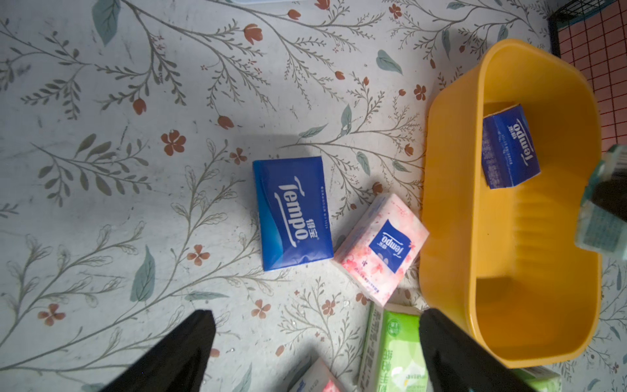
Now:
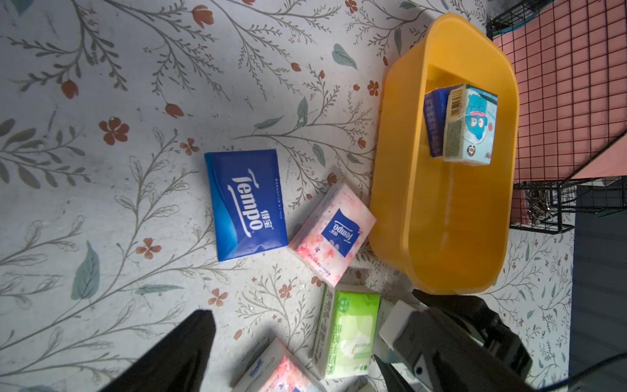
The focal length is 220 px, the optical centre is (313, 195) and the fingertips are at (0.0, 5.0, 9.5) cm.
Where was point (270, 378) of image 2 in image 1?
out of view
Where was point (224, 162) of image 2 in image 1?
[271, 170]
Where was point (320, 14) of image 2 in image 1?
[363, 23]
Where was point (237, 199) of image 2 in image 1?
[283, 207]
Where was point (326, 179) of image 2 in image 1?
[371, 189]
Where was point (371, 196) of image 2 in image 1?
[422, 208]
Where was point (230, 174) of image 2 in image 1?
[276, 181]
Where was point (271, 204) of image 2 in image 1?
[316, 212]
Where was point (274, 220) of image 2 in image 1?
[319, 230]
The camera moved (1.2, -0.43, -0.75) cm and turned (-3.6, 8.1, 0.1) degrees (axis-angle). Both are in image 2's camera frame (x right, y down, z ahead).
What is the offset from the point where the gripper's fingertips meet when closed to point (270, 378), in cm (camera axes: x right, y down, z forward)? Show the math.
In image 1: out of view, so can't triangulate
Estimated depth ≈ 16.9 cm
Right of the camera ≈ -3.3 cm
Down from the camera ≈ 13.2 cm
From the fingertips = (right, down, depth) - fingertips = (-3.3, 13.2, 16.9) - (0.0, 5.0, 9.5) = (-3.3, 8.2, 7.4) cm
If I closed now, would that point be between the fingertips? no
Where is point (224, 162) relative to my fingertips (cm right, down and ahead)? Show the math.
In image 1: (271, 170)
Lens distortion: small
Without the rotation = (271, 170) rotated by (3.6, -8.1, -0.1) degrees = (237, 155)
Shift in x = 237 - 224 = 13 px
Pixels from centre = 237 - 313 = -76 px
Depth = (focal length * move right - pixels from centre * move ahead) / shift = (220 * 1.2 - (-76) * (-0.75)) / 13 = (264 - 57) / 13 = 207 / 13 = 15.9 cm
Right of the camera ≈ -6.4 cm
Down from the camera ≈ -2.2 cm
From the fingertips = (right, down, depth) - fingertips = (-6.4, -2.2, 15.9) - (0.0, 5.0, 9.5) = (-6.4, -7.2, 6.4) cm
If I closed now, would that point be between the fingertips? no
